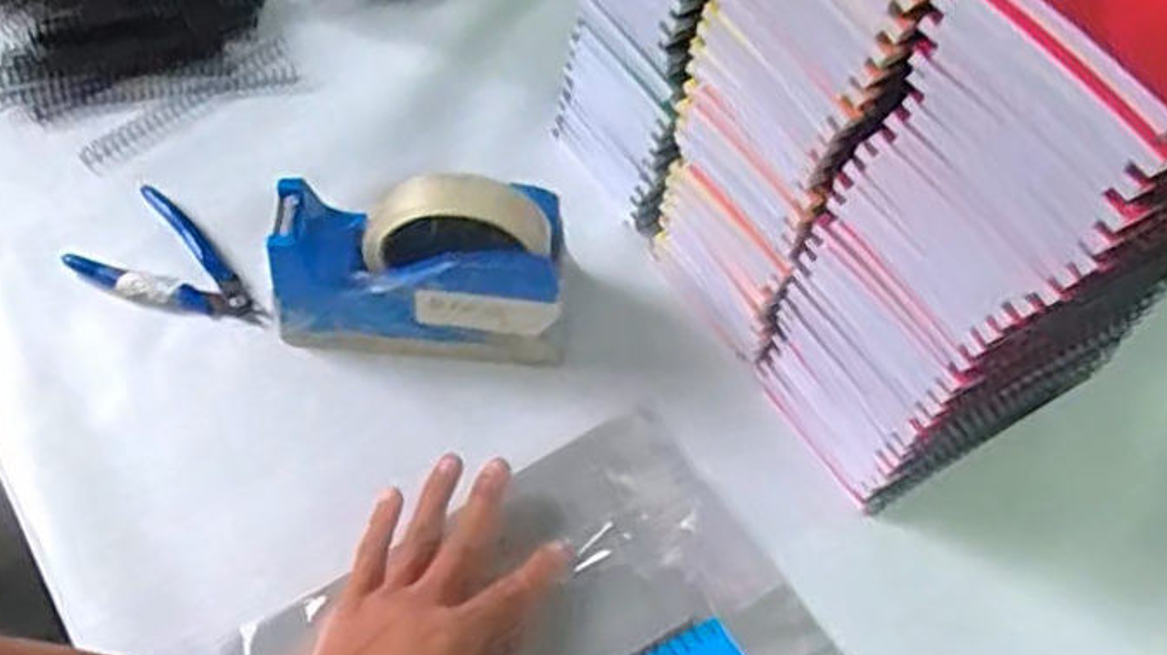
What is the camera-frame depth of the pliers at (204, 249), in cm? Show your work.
Edges: (142, 197), (265, 312)
Real size across the view: about 10.1 cm
Apparent size = sqrt((265 - 142)^2 + (312 - 197)^2) = 168 px
Focal length: about 1010 px
Depth = focal length * real size / apparent size = 1010 * 10.1 / 168 = 60.7 cm
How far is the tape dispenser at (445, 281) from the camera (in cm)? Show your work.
Edges: (266, 253), (562, 272)
Real size across the view: about 15.8 cm
Apparent size = sqrt((562 - 266)^2 + (272 - 253)^2) = 297 px
Depth = focal length * real size / apparent size = 1010 * 15.8 / 297 = 53.7 cm
